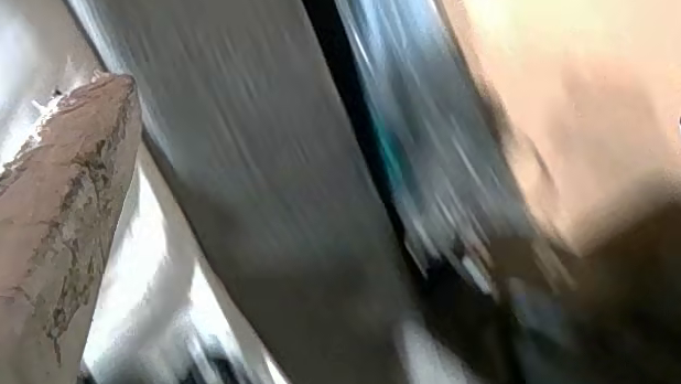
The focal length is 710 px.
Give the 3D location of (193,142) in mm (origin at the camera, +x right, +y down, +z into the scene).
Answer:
(-152, -52, 740)

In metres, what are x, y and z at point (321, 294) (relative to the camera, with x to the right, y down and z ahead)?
(-0.023, 0.124, 0.884)

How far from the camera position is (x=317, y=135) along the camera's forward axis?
2.660 ft

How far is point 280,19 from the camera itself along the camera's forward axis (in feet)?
2.437

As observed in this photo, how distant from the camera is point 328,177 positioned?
0.835 m

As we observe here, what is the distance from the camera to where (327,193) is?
0.843m

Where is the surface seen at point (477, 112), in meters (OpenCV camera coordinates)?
(0.149, -0.087, 0.764)

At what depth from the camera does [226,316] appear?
0.813 m

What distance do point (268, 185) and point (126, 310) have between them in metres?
0.200

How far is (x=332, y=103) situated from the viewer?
0.805m

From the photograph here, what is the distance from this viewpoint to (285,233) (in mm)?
831

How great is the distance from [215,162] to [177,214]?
67mm

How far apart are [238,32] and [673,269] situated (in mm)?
474

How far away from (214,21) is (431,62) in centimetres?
22.7

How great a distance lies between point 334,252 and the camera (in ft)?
2.866

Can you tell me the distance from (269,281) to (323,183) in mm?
131

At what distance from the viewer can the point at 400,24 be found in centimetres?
72.6
